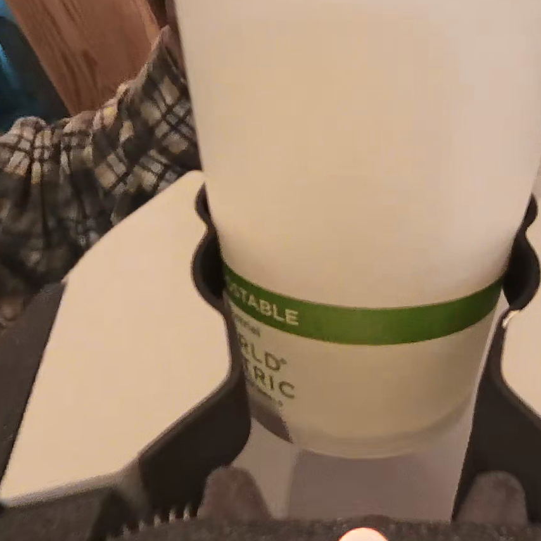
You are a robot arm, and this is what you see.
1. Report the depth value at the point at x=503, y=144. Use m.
It's roughly 0.075 metres from the lens.
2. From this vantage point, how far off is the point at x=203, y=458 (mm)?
Roughly 75 millimetres from the viewpoint.
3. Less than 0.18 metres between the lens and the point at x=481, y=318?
Yes
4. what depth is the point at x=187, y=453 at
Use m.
Somewhere near 0.073 metres.
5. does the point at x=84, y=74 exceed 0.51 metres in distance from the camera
Yes
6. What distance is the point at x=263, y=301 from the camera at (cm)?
Close to 10.2 centimetres.
